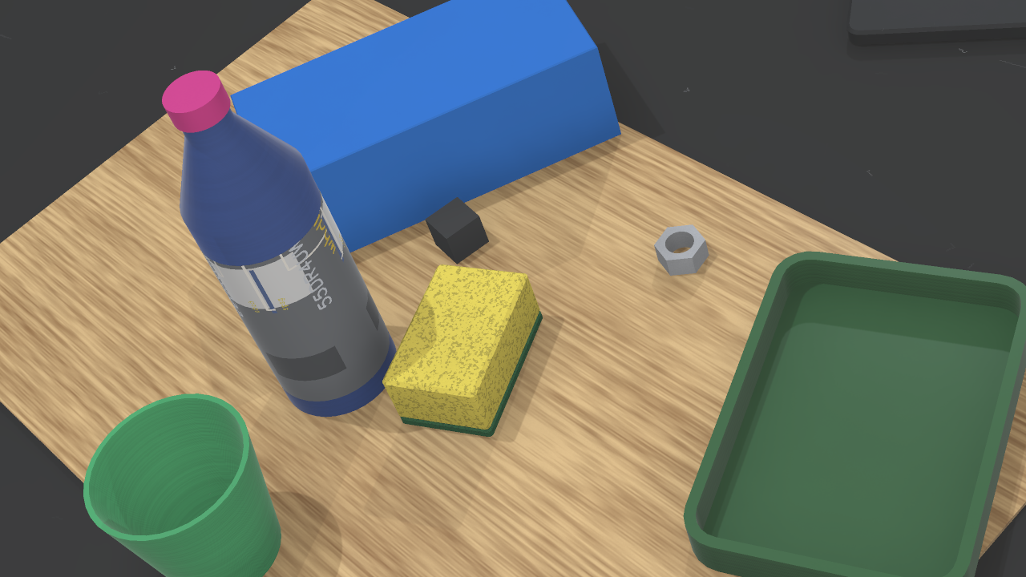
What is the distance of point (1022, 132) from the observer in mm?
902

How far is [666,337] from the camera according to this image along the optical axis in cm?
86.5

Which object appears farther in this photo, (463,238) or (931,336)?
(463,238)

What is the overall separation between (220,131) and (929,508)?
1.273ft

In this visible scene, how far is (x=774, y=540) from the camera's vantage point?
76.1 centimetres

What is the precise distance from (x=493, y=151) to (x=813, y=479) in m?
0.300

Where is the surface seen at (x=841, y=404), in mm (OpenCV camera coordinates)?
(169, 60, 804)

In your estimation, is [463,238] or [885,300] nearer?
[885,300]

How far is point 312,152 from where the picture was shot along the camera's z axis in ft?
3.052

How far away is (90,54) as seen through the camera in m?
1.192

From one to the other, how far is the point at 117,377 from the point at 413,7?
13.96 inches

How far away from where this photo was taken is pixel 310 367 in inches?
33.68

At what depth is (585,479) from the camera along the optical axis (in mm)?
817

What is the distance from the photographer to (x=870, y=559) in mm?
742

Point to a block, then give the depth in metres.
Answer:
[457,230], 0.929 metres

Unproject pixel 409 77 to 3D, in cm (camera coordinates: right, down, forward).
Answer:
(-6.3, -12.9, 95.4)

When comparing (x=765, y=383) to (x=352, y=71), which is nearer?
(x=765, y=383)

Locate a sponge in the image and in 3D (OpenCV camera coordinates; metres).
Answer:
[463, 349], at (-0.027, 0.033, 0.844)

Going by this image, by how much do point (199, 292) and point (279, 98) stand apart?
0.132 metres
